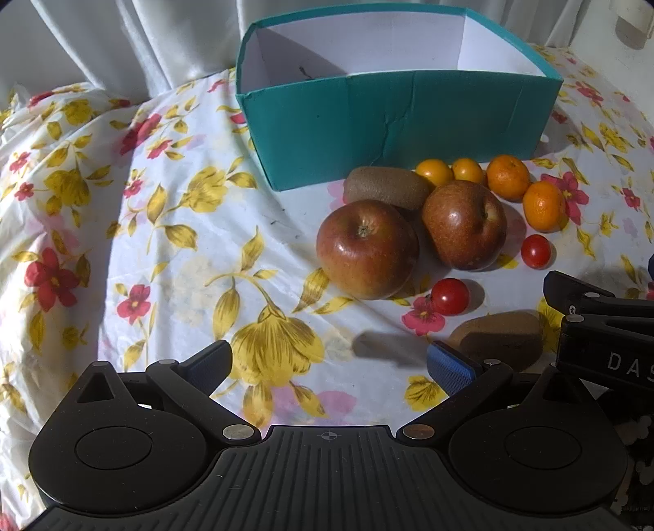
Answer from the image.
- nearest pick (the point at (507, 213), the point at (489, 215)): the point at (489, 215)
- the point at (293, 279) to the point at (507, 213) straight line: 8.0 inches
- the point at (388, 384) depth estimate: 7.8 inches
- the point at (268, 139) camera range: 8.7 inches
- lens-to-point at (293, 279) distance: 9.4 inches
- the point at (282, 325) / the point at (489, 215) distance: 6.8 inches
